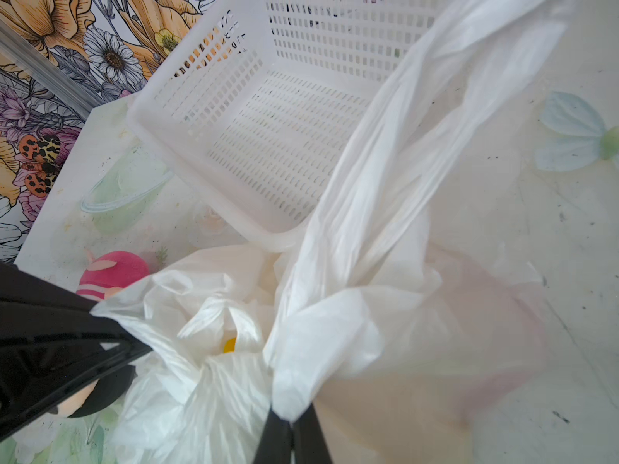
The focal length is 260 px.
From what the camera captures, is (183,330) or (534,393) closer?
(183,330)

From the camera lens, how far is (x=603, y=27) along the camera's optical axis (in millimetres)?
284

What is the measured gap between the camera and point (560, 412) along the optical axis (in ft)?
0.589

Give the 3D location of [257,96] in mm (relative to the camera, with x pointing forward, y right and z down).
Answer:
(431, -87, -206)

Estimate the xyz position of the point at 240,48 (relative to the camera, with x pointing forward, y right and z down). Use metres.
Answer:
(0.417, -0.110, -0.269)

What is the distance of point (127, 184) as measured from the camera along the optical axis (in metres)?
0.476

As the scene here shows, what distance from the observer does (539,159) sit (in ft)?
0.826

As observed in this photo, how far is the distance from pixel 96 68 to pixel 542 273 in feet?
2.966

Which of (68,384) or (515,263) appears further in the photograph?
(515,263)

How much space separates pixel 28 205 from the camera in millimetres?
582

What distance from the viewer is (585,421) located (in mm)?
174

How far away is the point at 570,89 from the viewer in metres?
0.269

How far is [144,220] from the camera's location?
0.415m

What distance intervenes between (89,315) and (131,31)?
0.655 metres

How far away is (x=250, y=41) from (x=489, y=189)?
0.392m

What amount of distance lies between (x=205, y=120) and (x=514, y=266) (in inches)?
17.19

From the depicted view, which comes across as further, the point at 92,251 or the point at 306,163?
the point at 92,251

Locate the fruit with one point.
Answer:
(229, 344)
